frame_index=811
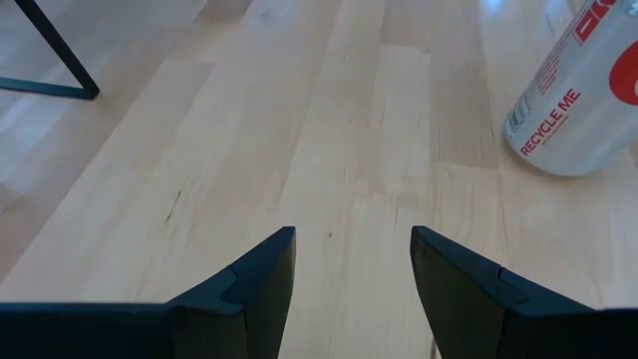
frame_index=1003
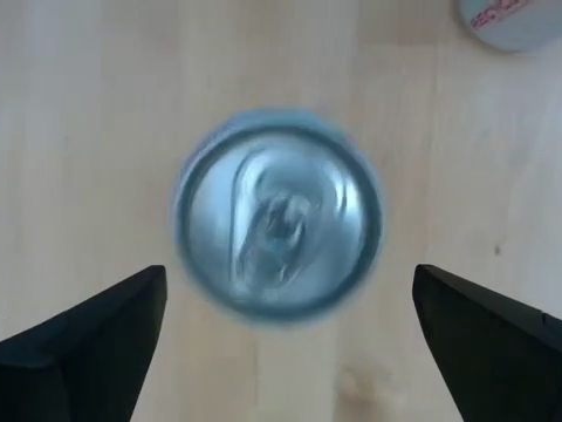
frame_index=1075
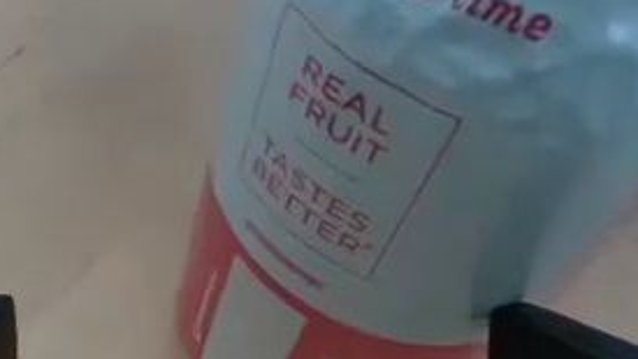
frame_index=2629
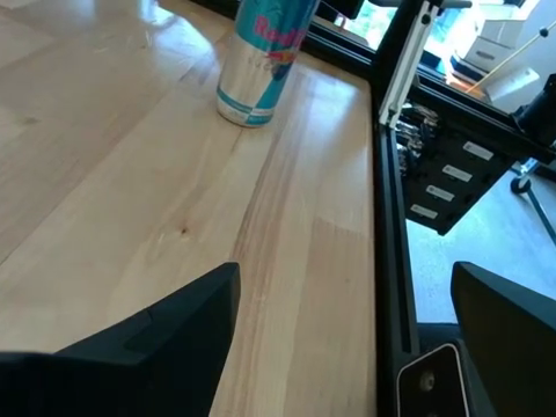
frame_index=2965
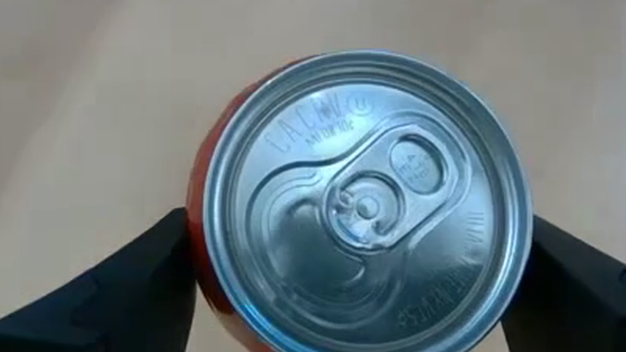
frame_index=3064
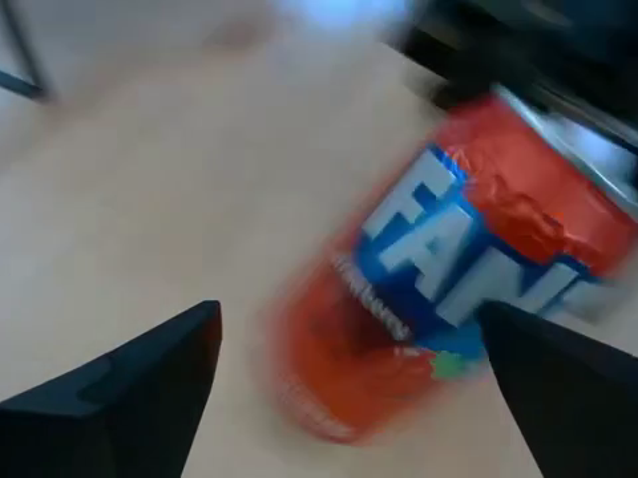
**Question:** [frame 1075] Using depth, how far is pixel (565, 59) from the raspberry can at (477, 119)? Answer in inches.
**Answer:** about 0.4 inches

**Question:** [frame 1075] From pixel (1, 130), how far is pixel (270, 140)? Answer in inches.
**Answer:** about 4.7 inches

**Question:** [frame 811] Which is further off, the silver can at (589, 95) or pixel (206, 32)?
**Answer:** pixel (206, 32)

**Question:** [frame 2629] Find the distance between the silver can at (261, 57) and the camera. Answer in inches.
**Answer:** about 10.5 inches

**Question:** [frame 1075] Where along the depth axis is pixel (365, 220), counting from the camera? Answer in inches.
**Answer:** about 4.0 inches

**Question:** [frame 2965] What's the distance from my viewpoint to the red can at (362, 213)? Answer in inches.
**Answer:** about 3.3 inches

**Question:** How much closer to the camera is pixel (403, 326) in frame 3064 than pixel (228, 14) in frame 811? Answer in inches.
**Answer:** 7.7 inches

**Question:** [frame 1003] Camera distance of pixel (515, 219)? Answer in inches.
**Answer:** about 9.1 inches

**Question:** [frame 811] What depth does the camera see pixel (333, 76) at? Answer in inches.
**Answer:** about 10.7 inches

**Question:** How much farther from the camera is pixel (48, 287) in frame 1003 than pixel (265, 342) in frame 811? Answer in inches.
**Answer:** 5.6 inches

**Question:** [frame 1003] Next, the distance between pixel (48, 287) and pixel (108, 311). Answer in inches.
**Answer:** about 6.9 inches

